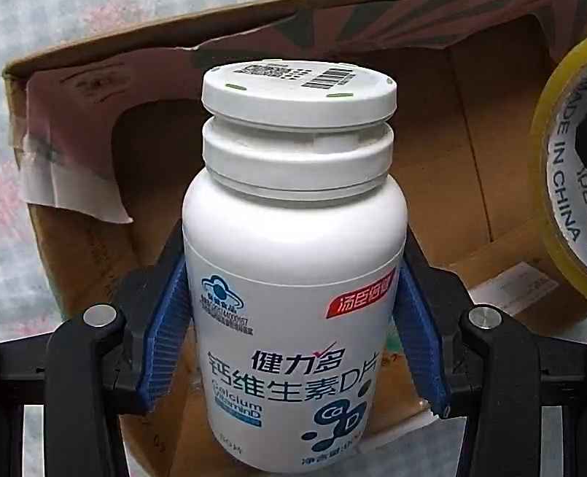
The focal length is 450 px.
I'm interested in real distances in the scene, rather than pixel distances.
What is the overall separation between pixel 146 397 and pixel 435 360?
0.05 meters

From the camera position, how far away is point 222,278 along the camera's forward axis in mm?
94

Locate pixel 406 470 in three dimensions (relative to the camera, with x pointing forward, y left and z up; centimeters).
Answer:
(31.9, -8.8, -19.0)

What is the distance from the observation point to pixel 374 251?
9.3cm

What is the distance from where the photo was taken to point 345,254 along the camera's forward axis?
3.52 inches

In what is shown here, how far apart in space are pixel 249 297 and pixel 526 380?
0.186 feet

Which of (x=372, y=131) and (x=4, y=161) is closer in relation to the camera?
(x=372, y=131)

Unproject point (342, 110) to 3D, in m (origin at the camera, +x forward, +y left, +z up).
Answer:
(0.080, -0.009, 0.024)

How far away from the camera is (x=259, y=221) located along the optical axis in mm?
89

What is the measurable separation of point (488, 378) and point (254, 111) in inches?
2.56

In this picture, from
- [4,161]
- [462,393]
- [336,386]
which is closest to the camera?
[462,393]

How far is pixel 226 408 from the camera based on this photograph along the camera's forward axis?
0.12 metres

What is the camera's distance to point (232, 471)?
164 mm

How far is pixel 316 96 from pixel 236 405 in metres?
0.08

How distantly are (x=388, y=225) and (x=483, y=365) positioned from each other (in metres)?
0.04

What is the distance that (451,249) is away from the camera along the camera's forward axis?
0.28m

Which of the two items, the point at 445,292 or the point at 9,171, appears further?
the point at 9,171

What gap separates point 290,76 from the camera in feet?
0.31

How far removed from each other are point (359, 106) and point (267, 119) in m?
0.02

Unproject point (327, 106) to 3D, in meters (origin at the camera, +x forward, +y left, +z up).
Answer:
(0.079, -0.006, 0.024)

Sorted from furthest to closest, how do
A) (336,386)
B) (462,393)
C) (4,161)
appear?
(4,161)
(336,386)
(462,393)

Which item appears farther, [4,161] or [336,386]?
[4,161]

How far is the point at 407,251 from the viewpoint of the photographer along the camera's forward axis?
0.11 metres
